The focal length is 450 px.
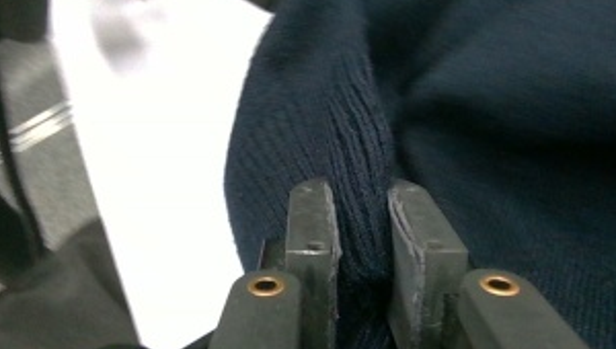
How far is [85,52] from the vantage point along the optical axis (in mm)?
259

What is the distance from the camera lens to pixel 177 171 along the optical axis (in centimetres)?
19.5

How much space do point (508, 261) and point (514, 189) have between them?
0.032m

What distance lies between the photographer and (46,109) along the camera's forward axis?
4.169 ft

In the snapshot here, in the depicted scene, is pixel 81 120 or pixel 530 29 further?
pixel 81 120

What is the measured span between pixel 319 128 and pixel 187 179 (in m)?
0.099

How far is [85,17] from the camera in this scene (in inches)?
11.02

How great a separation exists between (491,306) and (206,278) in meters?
0.123

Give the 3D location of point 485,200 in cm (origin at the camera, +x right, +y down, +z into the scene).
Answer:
(5.5, 0.8, 13.7)

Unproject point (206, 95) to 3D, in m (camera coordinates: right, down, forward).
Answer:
(-0.049, -0.038, 0.217)

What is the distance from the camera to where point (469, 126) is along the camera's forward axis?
0.153m

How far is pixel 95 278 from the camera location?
0.287 meters

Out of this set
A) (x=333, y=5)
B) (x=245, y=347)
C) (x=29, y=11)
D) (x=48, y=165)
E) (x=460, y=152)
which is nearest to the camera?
(x=245, y=347)

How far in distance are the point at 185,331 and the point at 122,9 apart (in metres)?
0.210

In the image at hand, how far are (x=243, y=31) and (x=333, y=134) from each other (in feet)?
0.510

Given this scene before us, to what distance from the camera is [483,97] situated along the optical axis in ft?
0.480

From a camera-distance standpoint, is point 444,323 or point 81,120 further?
point 81,120

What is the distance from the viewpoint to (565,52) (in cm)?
14.4

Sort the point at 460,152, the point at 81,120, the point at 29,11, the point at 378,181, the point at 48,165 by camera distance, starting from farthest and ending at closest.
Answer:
the point at 48,165 → the point at 81,120 → the point at 29,11 → the point at 460,152 → the point at 378,181

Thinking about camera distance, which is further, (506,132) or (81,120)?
(81,120)

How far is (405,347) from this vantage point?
0.078 meters

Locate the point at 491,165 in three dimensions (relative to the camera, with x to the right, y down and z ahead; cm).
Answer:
(6.1, -0.3, 14.8)

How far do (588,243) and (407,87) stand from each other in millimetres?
82
